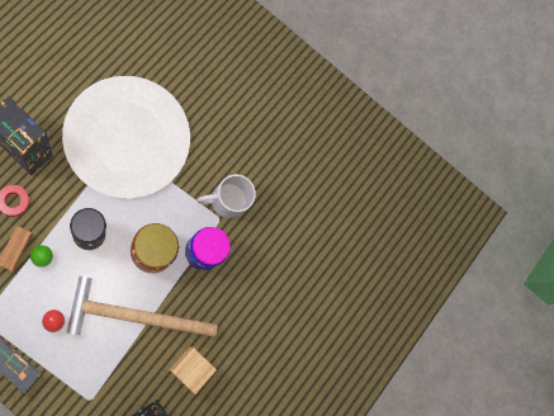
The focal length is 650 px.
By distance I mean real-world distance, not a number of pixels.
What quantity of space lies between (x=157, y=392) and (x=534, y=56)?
6.635 ft

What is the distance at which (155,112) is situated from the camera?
1.353 m

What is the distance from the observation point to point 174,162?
1337mm

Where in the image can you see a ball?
[53,321]

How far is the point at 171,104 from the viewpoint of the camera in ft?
4.451

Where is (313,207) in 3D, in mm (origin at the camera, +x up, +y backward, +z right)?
(2, -1414, 76)

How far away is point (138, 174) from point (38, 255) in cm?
25.9

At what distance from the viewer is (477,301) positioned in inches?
92.68

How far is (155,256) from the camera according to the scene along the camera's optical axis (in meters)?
1.205

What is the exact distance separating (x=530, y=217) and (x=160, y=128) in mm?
1606

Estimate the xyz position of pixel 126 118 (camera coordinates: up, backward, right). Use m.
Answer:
(0.187, -1.336, -0.316)

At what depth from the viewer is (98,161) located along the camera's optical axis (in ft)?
4.280

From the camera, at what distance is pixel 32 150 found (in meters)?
1.140

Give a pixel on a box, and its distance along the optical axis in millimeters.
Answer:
(19,135), 1111 millimeters

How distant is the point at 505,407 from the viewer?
2311mm
